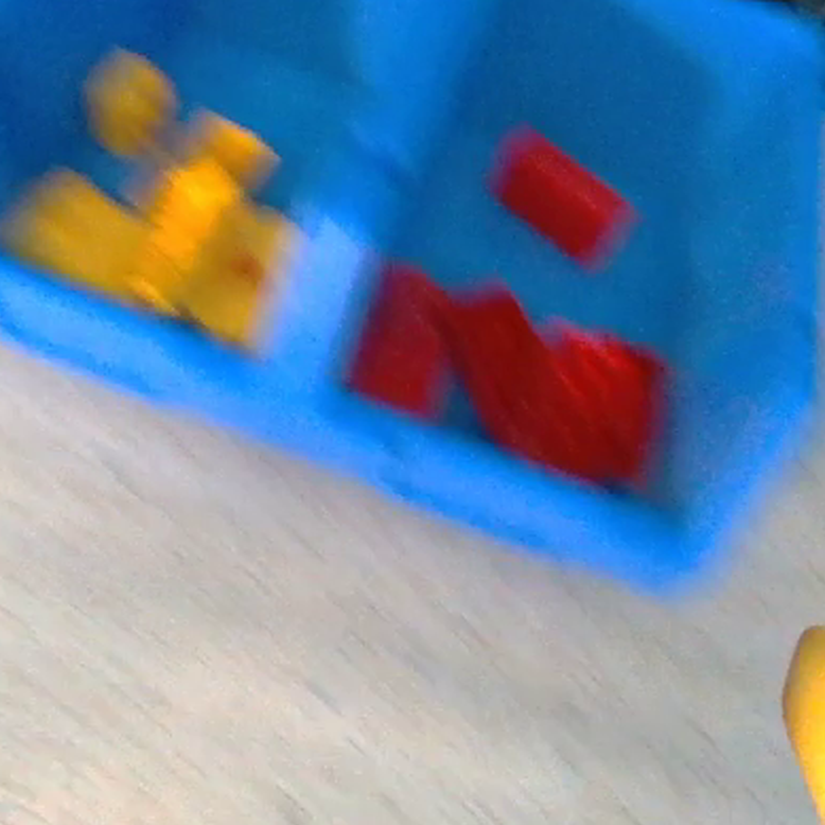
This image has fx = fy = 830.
- What's the straight-line gap from fingertip to the blue tray seen at x=380, y=18? Use a full sentence.
- The gap from the gripper tips to the blue tray seen at x=380, y=18 is around 0.362 m.
- After going 0.5 m forward, am I still short of the red lego seen at x=573, y=208?
- no
- Can you confirm the jaws are lined up with the red lego seen at x=573, y=208 to within 0.04 m?
- no
